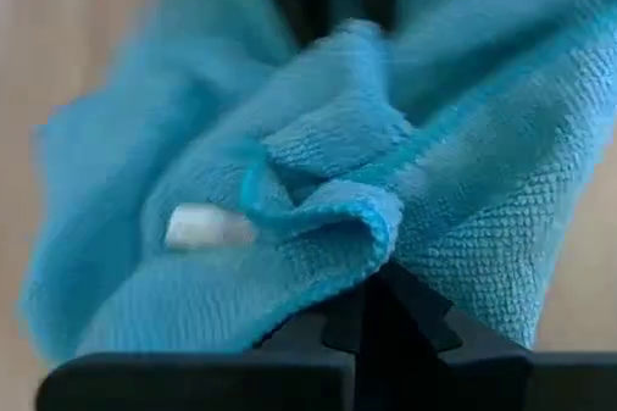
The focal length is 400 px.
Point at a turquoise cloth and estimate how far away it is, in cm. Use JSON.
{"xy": [401, 145], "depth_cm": 11.5}
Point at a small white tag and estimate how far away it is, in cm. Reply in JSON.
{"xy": [206, 226], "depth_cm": 12.1}
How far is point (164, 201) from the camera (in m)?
0.133
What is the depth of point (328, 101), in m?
0.119
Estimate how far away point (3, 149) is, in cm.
17.5
